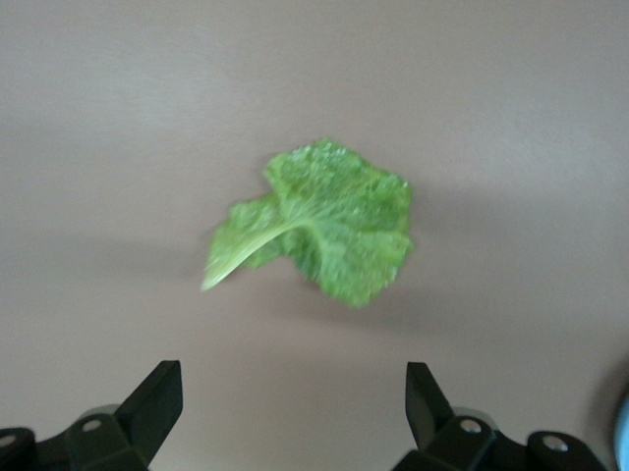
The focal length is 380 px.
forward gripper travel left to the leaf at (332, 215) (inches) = 5.6
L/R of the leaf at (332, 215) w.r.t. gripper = right
